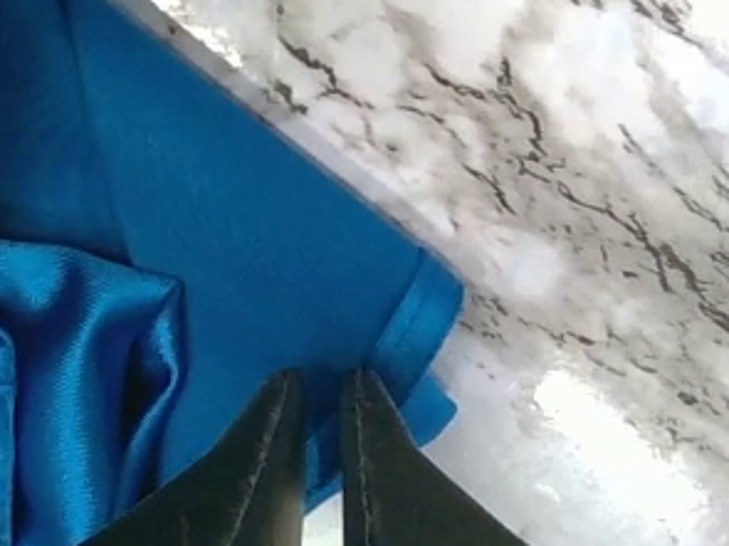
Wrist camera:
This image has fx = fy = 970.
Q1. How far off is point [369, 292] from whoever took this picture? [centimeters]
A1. Its depth is about 15.3 cm.

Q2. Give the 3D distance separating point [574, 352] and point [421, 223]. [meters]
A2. Roughly 0.033 m in a straight line.

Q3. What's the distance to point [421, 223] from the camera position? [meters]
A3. Depth: 0.155 m.

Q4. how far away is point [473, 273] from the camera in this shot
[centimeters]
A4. It's 15.7 cm away.

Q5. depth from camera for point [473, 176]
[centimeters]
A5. Around 15.1 cm.

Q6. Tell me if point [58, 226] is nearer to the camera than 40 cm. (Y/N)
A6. Y

